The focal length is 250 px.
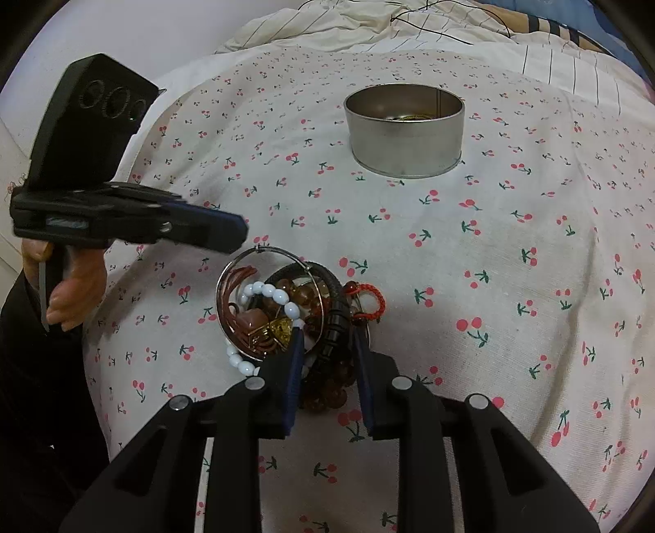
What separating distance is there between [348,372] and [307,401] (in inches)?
1.01

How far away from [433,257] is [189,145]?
1.253ft

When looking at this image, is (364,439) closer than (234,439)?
No

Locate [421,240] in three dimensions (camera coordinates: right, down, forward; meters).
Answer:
(0.055, -0.020, 0.140)

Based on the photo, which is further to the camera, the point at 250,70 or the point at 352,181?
the point at 250,70

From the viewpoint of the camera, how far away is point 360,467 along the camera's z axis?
9.0 cm

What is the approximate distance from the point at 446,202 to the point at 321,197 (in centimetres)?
9.2

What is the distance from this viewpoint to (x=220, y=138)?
339 mm

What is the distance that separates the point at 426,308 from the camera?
124mm

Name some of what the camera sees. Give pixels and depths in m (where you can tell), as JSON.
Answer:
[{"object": "silver hoop", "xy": [229, 267]}, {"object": "round metal tin", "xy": [403, 131], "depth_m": 0.146}, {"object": "black coiled bracelet", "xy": [337, 324]}]

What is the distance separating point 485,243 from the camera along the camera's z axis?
0.124m

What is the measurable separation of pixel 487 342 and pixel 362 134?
16.2cm

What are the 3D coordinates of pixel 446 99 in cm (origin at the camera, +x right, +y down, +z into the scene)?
(10.3, -15.4, 16.3)

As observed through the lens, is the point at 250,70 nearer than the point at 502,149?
No

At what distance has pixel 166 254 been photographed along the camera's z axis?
8.47 inches

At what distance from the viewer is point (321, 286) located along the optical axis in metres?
0.147

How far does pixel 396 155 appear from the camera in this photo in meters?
0.164

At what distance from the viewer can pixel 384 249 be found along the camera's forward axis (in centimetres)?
14.6
